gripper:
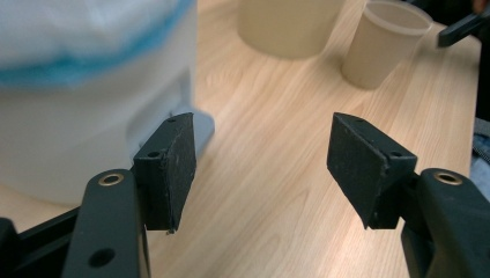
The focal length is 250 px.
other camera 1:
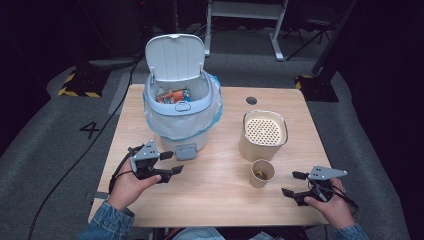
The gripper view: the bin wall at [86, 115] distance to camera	120 mm.
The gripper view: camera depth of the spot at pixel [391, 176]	75 mm.
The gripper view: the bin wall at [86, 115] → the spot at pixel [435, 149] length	319 mm.
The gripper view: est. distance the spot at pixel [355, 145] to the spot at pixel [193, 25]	140 mm.
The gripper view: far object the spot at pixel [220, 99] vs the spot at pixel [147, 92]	The spot at pixel [220, 99].
